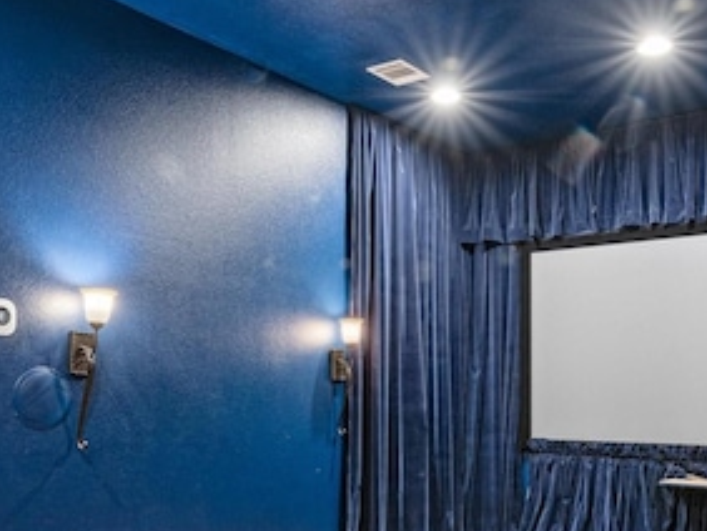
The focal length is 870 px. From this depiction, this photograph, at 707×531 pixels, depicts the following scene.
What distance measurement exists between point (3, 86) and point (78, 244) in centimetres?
65

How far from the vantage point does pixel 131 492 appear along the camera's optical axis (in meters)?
3.85

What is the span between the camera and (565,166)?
5820 mm

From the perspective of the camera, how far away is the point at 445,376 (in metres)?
5.71

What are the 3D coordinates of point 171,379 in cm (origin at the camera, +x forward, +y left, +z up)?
(410, 84, -54)

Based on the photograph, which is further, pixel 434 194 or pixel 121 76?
pixel 434 194

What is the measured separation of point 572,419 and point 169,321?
2795 millimetres

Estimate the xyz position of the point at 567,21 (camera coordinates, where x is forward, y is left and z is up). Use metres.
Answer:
(4.06, -0.97, 1.08)

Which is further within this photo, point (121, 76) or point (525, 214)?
point (525, 214)

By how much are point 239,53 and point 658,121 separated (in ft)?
8.47

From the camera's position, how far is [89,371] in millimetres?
3665

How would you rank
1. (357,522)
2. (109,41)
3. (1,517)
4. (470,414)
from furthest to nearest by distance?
(470,414), (357,522), (109,41), (1,517)

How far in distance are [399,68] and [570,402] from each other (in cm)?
240

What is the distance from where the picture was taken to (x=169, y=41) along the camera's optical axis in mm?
4271

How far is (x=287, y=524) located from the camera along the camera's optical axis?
180 inches

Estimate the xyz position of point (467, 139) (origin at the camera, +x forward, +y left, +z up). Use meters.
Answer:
(5.91, -0.76, 0.81)

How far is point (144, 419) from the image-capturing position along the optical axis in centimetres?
395

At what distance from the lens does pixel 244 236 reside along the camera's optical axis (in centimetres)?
456

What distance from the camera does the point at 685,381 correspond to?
510 centimetres

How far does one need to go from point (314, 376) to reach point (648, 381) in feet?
6.82

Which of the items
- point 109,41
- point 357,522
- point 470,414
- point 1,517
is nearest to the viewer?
point 1,517

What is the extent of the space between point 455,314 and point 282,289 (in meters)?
1.61

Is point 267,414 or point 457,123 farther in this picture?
point 457,123
